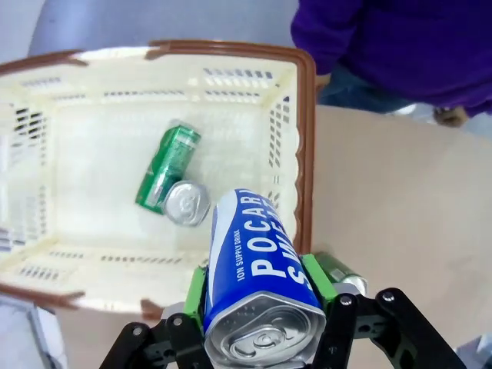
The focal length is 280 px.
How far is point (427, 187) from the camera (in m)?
0.49
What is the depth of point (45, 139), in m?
0.36
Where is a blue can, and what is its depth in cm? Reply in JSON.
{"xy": [254, 285], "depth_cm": 9.9}
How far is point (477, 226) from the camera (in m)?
0.53
